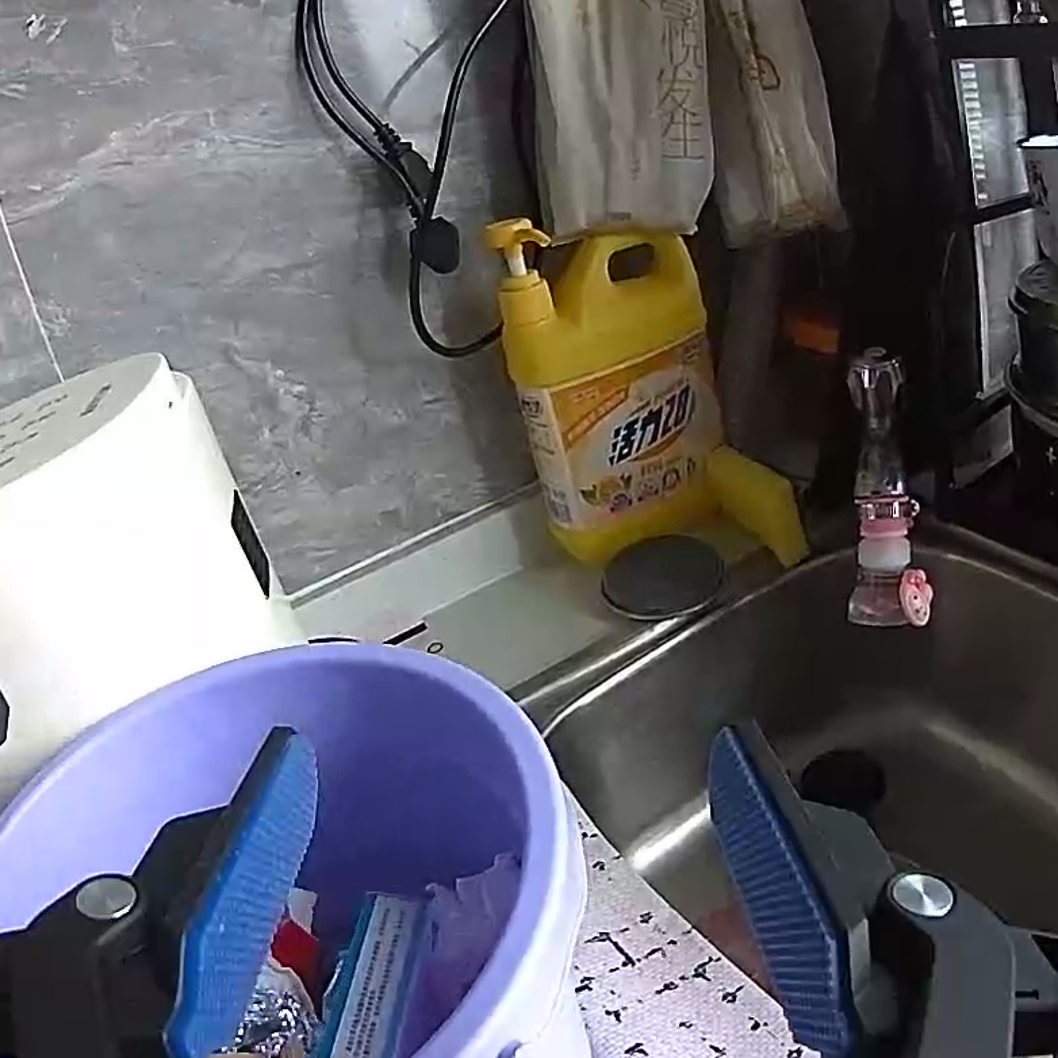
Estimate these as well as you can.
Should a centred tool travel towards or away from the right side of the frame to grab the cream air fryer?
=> away from
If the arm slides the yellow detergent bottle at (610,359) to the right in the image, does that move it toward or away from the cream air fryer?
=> away from
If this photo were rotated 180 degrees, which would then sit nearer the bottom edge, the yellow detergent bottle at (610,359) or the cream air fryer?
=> the yellow detergent bottle
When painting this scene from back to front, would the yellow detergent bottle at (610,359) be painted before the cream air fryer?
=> yes
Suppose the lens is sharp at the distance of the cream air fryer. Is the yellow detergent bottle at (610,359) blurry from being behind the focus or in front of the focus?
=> behind the focus
